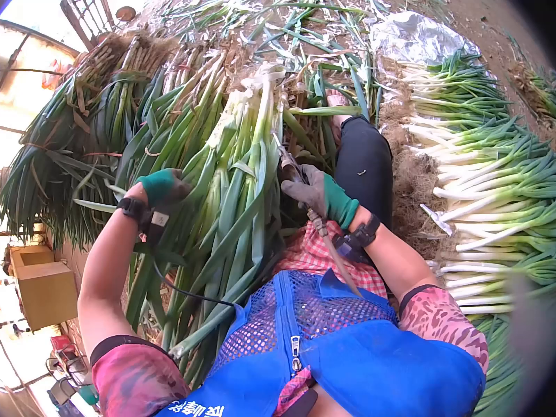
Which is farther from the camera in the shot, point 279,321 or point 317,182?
point 317,182

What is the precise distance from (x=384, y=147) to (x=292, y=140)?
0.299 metres

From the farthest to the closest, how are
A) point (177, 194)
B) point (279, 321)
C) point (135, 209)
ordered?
point (177, 194) > point (135, 209) > point (279, 321)

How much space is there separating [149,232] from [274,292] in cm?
23.4

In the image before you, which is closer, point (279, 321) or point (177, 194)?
point (279, 321)

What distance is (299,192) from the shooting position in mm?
370

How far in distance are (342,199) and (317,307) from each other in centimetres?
19.0

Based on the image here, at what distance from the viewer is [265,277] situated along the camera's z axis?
1.321ft

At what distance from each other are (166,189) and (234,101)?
35.4cm

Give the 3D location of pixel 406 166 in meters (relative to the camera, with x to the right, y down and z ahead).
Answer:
(0.441, -0.145, 0.625)

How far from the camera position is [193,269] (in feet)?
1.321

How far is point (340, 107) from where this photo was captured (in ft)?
1.961

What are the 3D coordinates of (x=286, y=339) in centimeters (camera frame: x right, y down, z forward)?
(1.2, 14.6, 20.8)

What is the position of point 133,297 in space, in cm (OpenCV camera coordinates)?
(-24.7, 15.4, 28.4)

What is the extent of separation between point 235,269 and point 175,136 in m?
0.442

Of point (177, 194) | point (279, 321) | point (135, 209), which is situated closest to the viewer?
point (279, 321)

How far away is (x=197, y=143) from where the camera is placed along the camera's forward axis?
619 mm

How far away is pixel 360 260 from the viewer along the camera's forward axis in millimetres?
379

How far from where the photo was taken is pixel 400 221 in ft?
2.192

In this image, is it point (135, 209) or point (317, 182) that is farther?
point (317, 182)

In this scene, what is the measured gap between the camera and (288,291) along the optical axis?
326 mm

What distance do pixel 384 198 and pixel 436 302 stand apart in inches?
9.25

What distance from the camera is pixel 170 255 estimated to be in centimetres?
37.5
